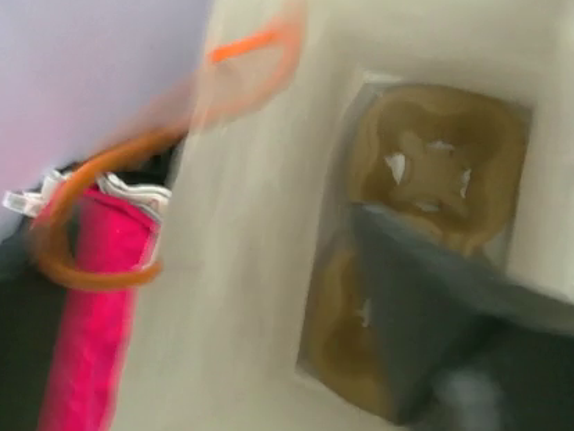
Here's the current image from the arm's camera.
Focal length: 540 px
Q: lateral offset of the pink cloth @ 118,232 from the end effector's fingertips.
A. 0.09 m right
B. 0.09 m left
B. 0.09 m left
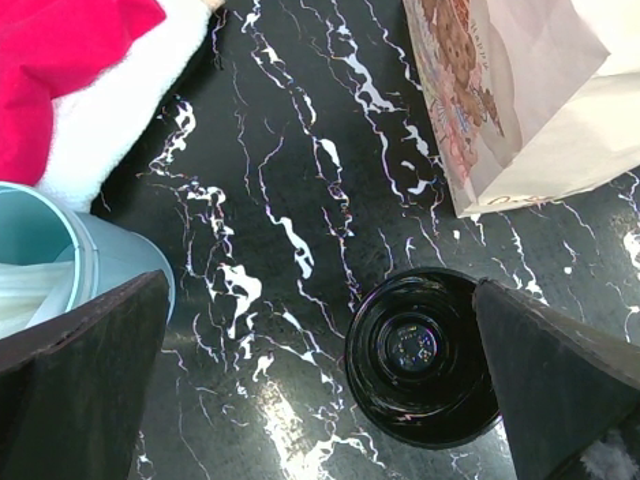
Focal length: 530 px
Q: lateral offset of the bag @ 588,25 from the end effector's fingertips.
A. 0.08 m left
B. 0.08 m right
B. 0.08 m right
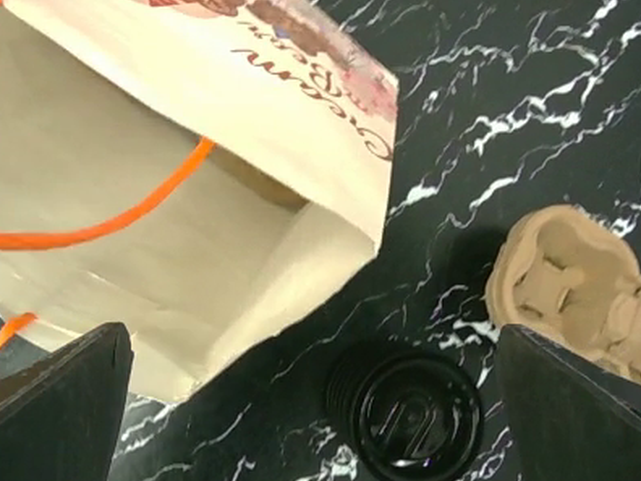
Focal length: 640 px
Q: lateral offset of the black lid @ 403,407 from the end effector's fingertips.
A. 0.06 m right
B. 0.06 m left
A. 0.06 m right
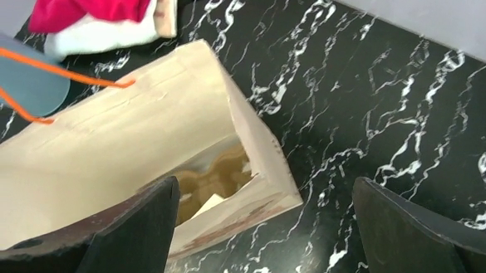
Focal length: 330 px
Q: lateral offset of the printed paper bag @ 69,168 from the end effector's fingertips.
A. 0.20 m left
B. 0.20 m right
A. 0.20 m left
